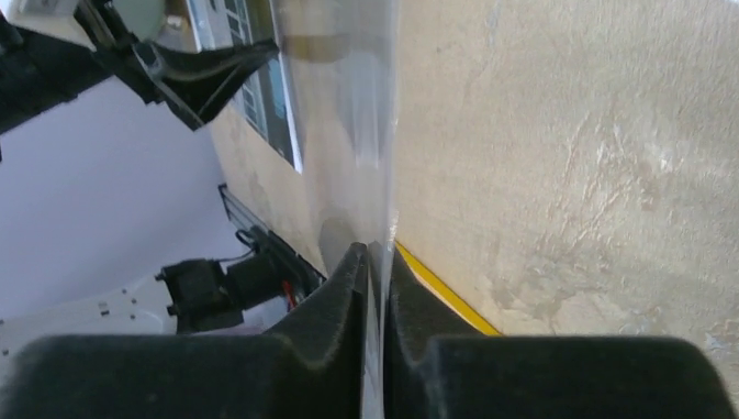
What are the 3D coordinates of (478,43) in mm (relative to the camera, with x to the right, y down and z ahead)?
(44, -67, 189)

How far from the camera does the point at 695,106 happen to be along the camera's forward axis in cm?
12.7

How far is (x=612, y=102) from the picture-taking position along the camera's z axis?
148 millimetres

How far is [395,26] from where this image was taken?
22.5 centimetres

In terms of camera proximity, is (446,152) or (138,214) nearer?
(446,152)

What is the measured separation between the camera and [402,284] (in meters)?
0.10

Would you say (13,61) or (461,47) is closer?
(461,47)

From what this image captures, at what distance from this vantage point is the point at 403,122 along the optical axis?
258mm

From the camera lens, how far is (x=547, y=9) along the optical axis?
6.13 inches

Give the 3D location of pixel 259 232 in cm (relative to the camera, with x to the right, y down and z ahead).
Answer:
(-15.3, 3.2, 66.9)

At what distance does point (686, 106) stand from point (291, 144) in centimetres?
33.5

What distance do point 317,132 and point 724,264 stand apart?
0.28m

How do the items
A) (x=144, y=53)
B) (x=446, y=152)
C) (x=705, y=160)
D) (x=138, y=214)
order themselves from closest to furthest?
(x=705, y=160) → (x=446, y=152) → (x=144, y=53) → (x=138, y=214)

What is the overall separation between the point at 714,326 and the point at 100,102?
2.642 feet

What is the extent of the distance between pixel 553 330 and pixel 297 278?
0.40 metres

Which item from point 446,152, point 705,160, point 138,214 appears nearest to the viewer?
point 705,160

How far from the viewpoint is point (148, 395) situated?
0.03 meters

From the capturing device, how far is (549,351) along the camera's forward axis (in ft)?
0.11

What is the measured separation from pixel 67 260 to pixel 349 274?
0.82m

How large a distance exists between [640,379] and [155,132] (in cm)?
84.5

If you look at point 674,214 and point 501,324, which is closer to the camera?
point 674,214

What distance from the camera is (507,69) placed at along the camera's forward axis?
18.0 centimetres

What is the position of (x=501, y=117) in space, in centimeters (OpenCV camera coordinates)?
(5.4, -3.8, 19.2)
